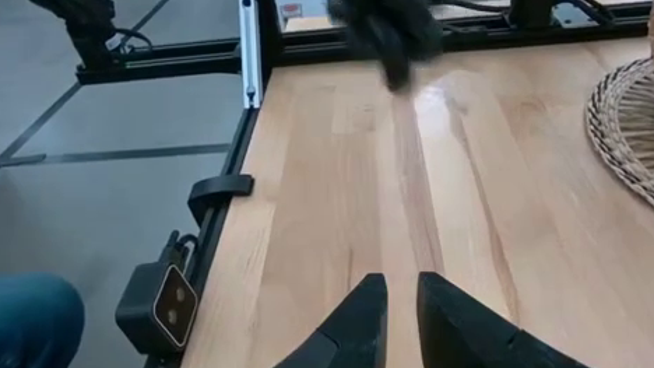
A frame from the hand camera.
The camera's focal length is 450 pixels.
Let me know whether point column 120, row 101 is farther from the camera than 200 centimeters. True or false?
True

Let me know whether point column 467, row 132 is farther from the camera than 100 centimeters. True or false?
False

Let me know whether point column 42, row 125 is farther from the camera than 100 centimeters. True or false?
True

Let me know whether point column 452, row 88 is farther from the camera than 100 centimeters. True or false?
False

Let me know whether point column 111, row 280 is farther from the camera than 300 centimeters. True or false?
False

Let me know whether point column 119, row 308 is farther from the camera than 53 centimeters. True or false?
False

